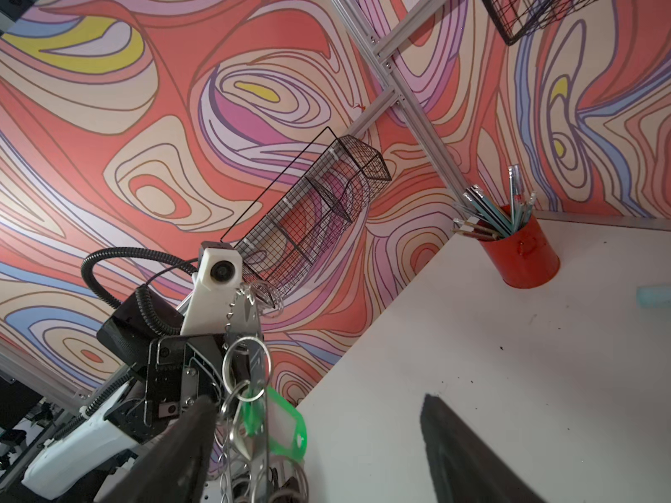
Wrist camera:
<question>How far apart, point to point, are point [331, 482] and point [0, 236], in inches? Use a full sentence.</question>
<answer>distance from point [331, 482] to point [0, 236] is roughly 31.2 inches</answer>
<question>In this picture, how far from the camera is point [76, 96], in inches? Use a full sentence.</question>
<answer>The z-distance from the camera to point [76, 96] is 20.4 inches.</answer>
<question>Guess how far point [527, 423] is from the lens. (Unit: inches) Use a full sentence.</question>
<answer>Relative to the camera, point [527, 423] sits at a depth of 15.5 inches.</answer>
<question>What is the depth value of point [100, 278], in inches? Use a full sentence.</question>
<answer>Point [100, 278] has a depth from the camera of 23.1 inches.</answer>
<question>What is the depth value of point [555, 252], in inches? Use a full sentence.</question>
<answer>Looking through the camera, point [555, 252] is about 21.5 inches away.</answer>
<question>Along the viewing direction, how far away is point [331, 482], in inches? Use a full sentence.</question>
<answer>In camera coordinates, point [331, 482] has a depth of 20.3 inches.</answer>
